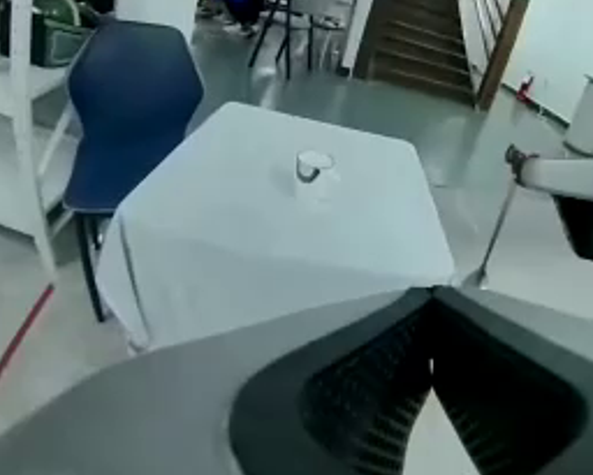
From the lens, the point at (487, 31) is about 3.27 metres away.
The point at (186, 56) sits 1.18 metres from the camera.
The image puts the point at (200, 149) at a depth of 0.86 metres.
